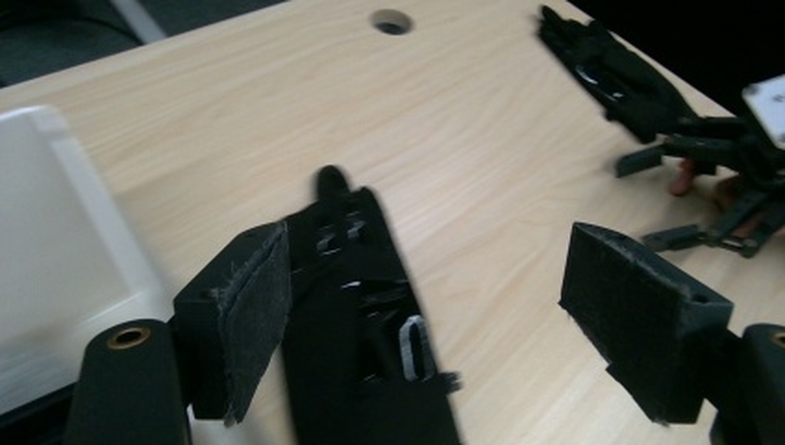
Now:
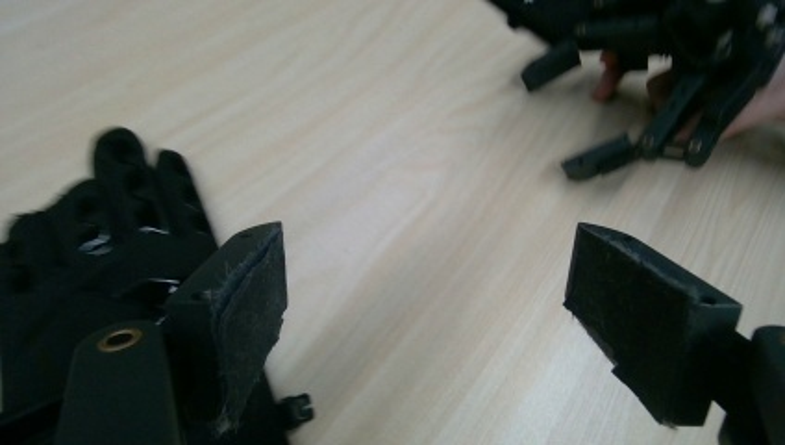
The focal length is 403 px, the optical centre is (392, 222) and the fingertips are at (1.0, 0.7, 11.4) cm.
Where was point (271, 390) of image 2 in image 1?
[437, 365]
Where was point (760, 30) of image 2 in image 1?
out of view
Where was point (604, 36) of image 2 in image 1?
[687, 148]
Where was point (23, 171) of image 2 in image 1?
[265, 187]
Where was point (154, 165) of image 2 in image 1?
[358, 196]
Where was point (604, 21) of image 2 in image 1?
[689, 137]
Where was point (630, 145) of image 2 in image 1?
[697, 233]
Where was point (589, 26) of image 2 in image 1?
[676, 138]
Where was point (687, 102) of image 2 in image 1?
[749, 209]
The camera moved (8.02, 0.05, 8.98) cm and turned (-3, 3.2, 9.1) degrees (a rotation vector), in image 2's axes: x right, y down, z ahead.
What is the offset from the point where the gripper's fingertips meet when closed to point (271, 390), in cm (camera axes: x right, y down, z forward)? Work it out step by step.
Match in image 1: (437, 365)
Lens distortion: small
Without the rotation = (437, 365) rotated by (3, -3.2, -9.1) degrees = (434, 334)
Shift in x = 434 − 271 = 163 px
Pixels from centre = 434 − 392 = 42 px
Depth = (focal length × move right − pixels from centre × move ahead) ÷ shift = (403 × 8.02 − 42 × 8.98) ÷ 163 = (3232.06 − 377.16) ÷ 163 = 2854.9 ÷ 163 = 17.5 cm
Right of the camera = (x − centre x) × depth ÷ focal length = (271 − 392) × 17.5 ÷ 403 = -5.3 cm
Down from the camera = (y − centre y) × depth ÷ focal length = (390 − 222) × 17.5 ÷ 403 = 7.3 cm
From the fingertips = (right, down, depth) − fingertips = (-5.3, 7.3, 17.5) − (1.0, 0.7, 11.4) = (-6.3, 6.6, 6.1) cm
Would the fingertips close on that exact spot? no
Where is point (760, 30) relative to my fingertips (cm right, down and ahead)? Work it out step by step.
Match in image 1: out of view, so can't triangulate
Depth by eye ≈ 20.4 cm
Right of the camera = (x − centre x) × depth ÷ focal length = (760 − 392) × 20.4 ÷ 403 = 18.6 cm
Down from the camera = (y − centre y) × depth ÷ focal length = (30 − 222) × 20.4 ÷ 403 = -9.7 cm
From the fingertips = (right, down, depth) − fingertips = (18.6, -9.7, 20.4) − (1.0, 0.7, 11.4) = (17.6, -10.4, 9.0) cm
Would the fingertips close on that exact spot? no
